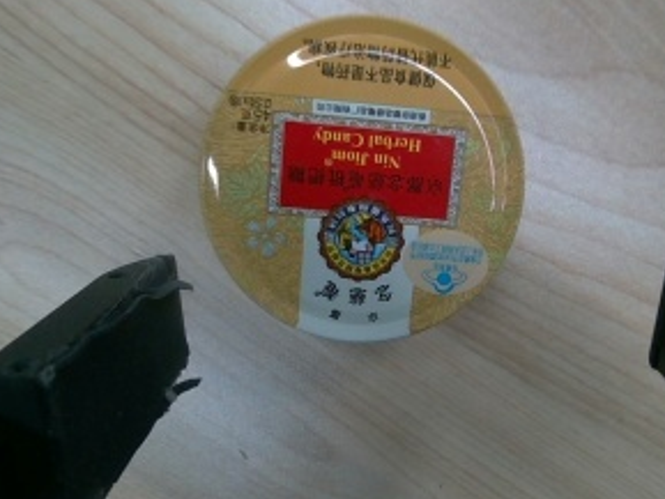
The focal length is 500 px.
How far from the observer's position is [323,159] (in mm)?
105

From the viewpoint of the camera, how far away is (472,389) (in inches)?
5.47

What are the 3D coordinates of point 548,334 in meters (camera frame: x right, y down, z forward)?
(0.061, 0.024, 0.136)

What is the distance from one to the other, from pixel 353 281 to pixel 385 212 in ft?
0.055

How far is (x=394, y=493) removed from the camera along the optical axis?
145 millimetres

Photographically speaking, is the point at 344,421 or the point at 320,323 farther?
the point at 344,421

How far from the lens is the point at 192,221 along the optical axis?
132 mm

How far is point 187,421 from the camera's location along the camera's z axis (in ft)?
0.464

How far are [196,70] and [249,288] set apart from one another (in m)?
0.057

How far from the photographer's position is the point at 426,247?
10.8cm

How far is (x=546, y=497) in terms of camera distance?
144 millimetres

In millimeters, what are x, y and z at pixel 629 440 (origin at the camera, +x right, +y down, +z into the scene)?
(88, 57, 141)

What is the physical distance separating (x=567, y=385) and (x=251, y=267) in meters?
0.096

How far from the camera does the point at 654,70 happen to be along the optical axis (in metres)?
0.123

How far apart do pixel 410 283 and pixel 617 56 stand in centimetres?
8.2

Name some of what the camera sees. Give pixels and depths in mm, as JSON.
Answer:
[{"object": "tin", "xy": [364, 178], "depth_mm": 106}]

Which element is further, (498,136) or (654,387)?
(654,387)
